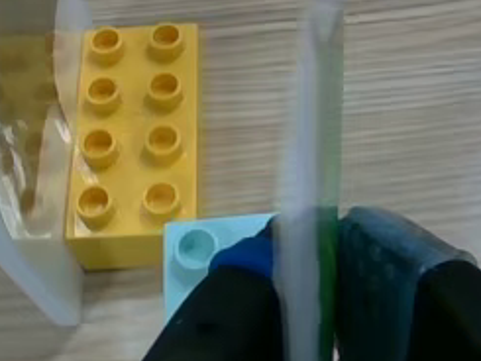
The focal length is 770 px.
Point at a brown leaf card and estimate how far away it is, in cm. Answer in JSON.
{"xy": [6, 22], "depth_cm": 14.8}
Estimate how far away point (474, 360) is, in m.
0.088
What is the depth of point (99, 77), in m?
0.199
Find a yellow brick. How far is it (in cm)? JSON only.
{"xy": [130, 144], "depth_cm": 19.3}
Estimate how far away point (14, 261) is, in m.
0.151
